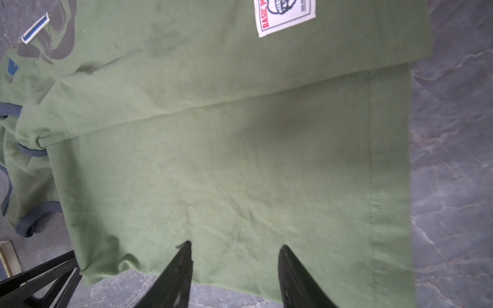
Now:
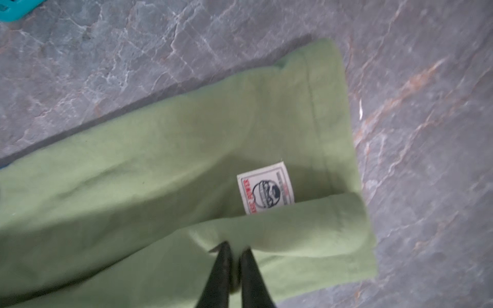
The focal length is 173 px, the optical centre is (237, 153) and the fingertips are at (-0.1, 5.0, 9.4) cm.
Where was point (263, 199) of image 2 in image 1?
[277, 1]
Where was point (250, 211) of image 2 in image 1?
[261, 19]
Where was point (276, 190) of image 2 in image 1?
out of view
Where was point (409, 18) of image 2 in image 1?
out of view
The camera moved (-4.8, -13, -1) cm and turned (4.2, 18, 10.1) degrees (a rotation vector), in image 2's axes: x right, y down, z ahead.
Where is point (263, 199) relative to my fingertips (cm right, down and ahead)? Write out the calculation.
Same point in image 1: (277, 1)
Lens distortion: small
With the camera's turn undone = (277, 1) rotated by (-4.2, -18, -10.1) degrees = (197, 22)
Disparity in y = 22 - 199 = -177 px
Pixels from centre = 22 - 153 = -131 px
Depth = (focal length * move down - pixels from centre * move ahead) / disparity = (173 * (-13) - (-131) * (-1)) / (-177) = (-2249 - 131) / (-177) = -2380 / (-177) = 13.4 cm
Right of the camera ≈ 2.0 cm
Down from the camera ≈ 3.3 cm
From the fingertips = (right, down, depth) - fingertips = (2.0, 3.3, 13.4) - (-0.1, 5.0, 9.4) = (2.1, -1.7, 4.0) cm
Would the fingertips close on that exact spot? no
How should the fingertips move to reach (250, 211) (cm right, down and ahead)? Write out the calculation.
Same point in image 1: (261, 19)
Lens distortion: small
With the camera's turn undone = (261, 19) rotated by (-4.2, -18, -10.1) degrees = (184, 38)
Disparity in y = 38 - 211 = -173 px
Pixels from centre = 38 - 153 = -115 px
Depth = (focal length * move down - pixels from centre * move ahead) / disparity = (173 * (-13) - (-115) * (-1)) / (-173) = (-2249 - 115) / (-173) = -2364 / (-173) = 13.7 cm
Right of the camera ≈ 1.1 cm
Down from the camera ≈ 4.3 cm
From the fingertips = (right, down, depth) - fingertips = (1.1, 4.3, 13.7) - (-0.1, 5.0, 9.4) = (1.2, -0.7, 4.3) cm
Would the fingertips close on that exact spot? no
